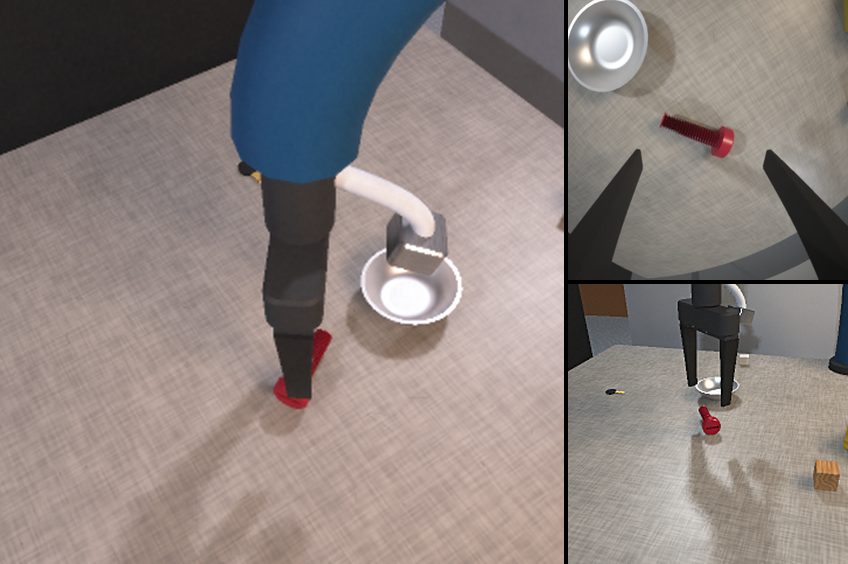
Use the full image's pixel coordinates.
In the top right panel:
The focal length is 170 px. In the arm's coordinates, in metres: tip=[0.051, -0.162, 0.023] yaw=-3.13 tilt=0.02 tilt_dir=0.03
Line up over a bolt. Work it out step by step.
Bolt: pixel (702, 134)
Spot straight below the gripper: (702, 135)
Offset right in the picture ≈ 0.000 m
Offset up in the picture ≈ 0.001 m
Picture right, in the arm's axes = (cos(yaw), sin(yaw)) = (cos(-3.13), sin(-3.13)) = (-1.000, -0.012)
Picture up, in the arm's axes = (-sin(yaw), cos(yaw)) = (0.012, -1.000)
Move = offset right × picture right + offset up × picture up = 0.000 × (-1.000, -0.012) + 0.001 × (0.012, -1.000) = (0.000, -0.001) m
Goal = tip + move = (0.051, -0.162) + (0.000, -0.001) = (0.051, -0.163) m
Length of the move = √(0.000² + (-0.001)²) = 0.001 m
Lined up to begin with (within 0.02 m)? 0.001 < 0.02, so yes
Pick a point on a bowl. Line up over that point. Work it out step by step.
Bowl: pixel (606, 43)
Spot straight below the gripper: (702, 135)
Offset right in the picture ≈ -0.096 m
Offset up in the picture ≈ 0.086 m
Picture right, in the arm's axes = (cos(yaw), sin(yaw)) = (cos(-3.13), sin(-3.13)) = (-1.000, -0.012)
Picture up, in the arm's axes = (-sin(yaw), cos(yaw)) = (0.012, -1.000)
Move = offset right × picture right + offset up × picture up = -0.096 × (-1.000, -0.012) + 0.086 × (0.012, -1.000) = (0.097, -0.085) m
Goal = tip + move = (0.051, -0.162) + (0.097, -0.085) = (0.148, -0.247) m
Length of the move = √(0.097² + (-0.085)²) = 0.129 m
Lined up to begin with (within 0.02 m)? 0.129 ≥ 0.02, so no
